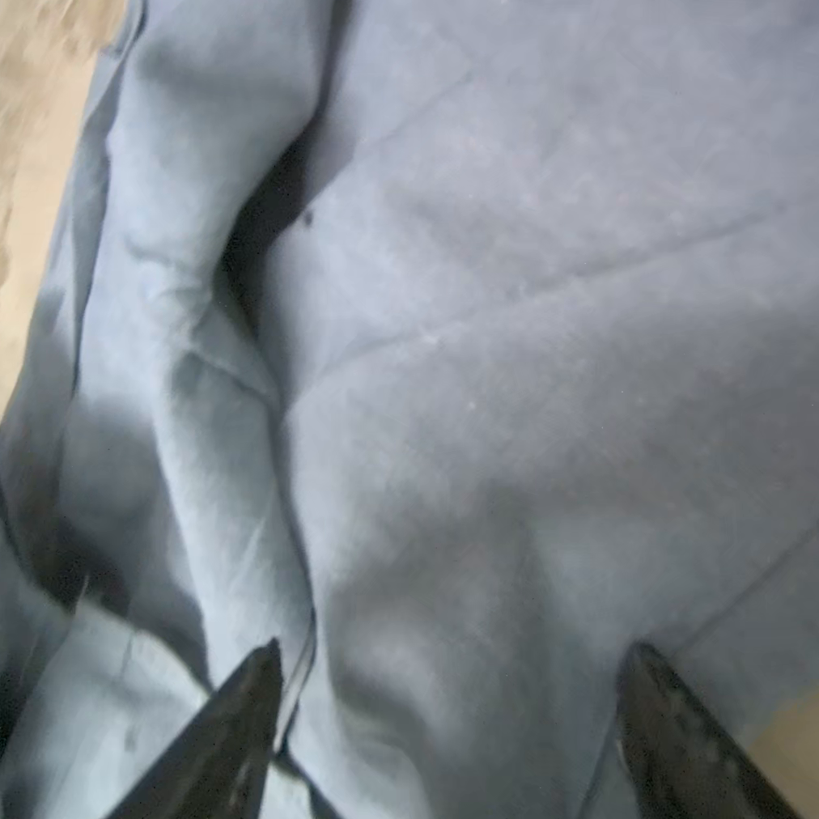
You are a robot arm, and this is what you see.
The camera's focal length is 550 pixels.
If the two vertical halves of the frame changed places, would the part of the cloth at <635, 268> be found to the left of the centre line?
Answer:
Yes
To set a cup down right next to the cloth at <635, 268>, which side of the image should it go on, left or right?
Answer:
Right
